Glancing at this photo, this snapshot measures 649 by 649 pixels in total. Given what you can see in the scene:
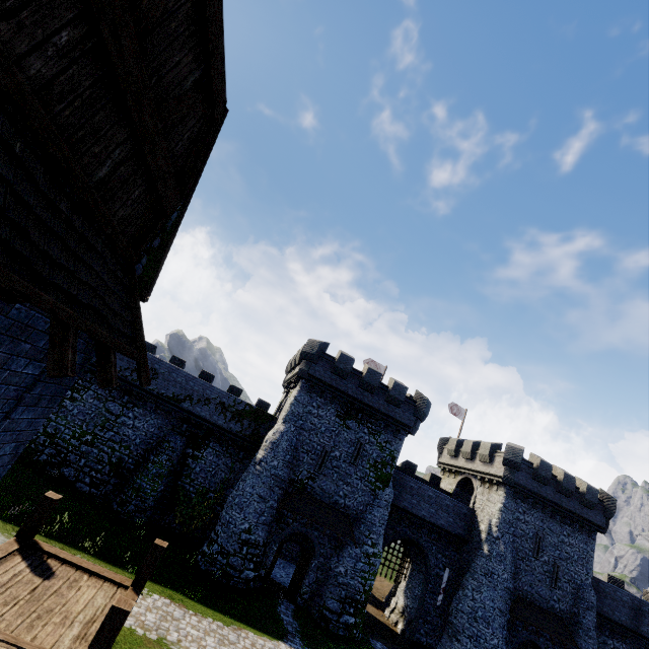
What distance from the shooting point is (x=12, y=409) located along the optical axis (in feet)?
14.4

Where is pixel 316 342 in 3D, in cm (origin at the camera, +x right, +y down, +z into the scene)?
(-61, 143, 2623)

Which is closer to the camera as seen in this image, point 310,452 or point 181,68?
point 181,68

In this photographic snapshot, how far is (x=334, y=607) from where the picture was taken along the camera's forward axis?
2164 cm

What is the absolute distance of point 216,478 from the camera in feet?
83.2

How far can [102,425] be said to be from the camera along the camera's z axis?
2444 cm

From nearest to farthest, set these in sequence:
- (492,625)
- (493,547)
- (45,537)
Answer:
(45,537) < (492,625) < (493,547)

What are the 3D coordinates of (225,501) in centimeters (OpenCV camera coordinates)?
(-765, 1368, 2509)

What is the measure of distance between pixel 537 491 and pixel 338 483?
17.8m

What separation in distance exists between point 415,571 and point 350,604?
10.1 m

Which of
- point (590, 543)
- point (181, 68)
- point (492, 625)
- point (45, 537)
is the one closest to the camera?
point (181, 68)

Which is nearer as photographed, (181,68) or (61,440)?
(181,68)

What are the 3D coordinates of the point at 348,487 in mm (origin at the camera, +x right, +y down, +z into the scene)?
(1808, 12351, 24625)

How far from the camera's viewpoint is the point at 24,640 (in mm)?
5434

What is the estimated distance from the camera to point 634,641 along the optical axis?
27.9 metres

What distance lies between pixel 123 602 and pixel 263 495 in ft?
58.4

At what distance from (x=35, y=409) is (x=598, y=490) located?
3969 centimetres

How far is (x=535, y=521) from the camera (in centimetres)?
2762

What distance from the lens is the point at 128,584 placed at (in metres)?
8.20

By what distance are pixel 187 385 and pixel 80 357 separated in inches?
887

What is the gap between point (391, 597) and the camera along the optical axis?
29.9m

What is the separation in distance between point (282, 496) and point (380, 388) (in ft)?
36.0

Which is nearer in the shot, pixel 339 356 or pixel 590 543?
pixel 339 356
